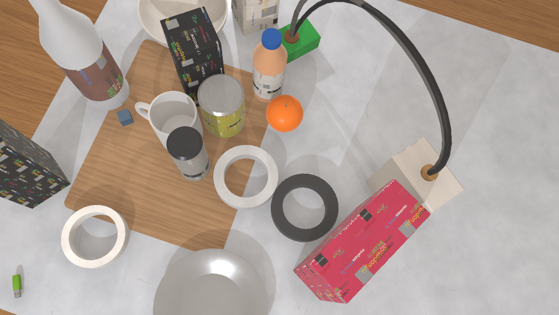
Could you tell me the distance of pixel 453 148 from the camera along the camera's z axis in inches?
31.59

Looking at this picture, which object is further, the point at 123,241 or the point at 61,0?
the point at 61,0

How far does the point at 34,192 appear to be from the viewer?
0.68 meters

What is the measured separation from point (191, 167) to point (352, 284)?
30.2 centimetres

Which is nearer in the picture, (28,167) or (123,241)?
(28,167)

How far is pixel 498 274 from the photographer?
2.425 feet

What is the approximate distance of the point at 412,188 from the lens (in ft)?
2.03

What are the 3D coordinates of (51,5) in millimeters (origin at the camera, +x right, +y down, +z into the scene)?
(-284, -189, 538)

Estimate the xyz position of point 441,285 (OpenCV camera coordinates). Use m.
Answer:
(0.273, 0.215, 0.728)

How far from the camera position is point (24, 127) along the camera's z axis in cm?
147.1

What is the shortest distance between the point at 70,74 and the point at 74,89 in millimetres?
146

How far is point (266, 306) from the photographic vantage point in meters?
0.68

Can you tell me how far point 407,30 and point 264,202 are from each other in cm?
45.8

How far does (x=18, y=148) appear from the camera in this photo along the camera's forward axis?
1.915 ft

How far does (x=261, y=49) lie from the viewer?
0.67 metres

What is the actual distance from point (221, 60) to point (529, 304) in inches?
25.62

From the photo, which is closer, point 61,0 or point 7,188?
point 7,188
